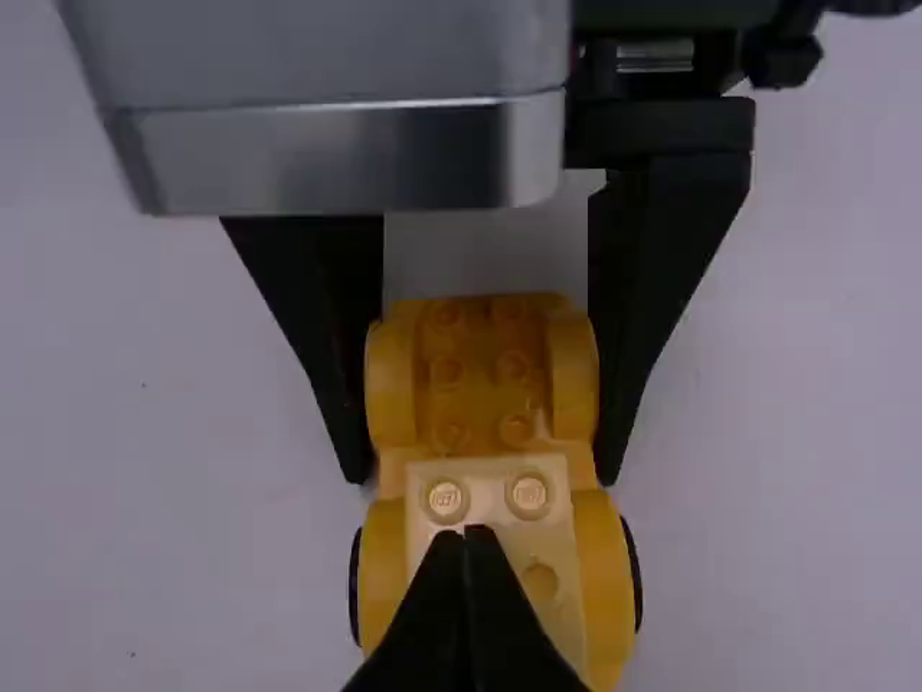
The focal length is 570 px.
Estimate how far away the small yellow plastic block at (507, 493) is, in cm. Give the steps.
Real span ≈ 5.1 cm
Edges: (379, 493), (605, 493)
Apparent span = 605 - 379 = 226 px
Depth = focal length × real span / apparent span = 570 × 5.1 / 226 = 12.9 cm
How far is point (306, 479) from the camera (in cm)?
15.6
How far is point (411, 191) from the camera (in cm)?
4.9
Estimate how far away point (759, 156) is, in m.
0.199
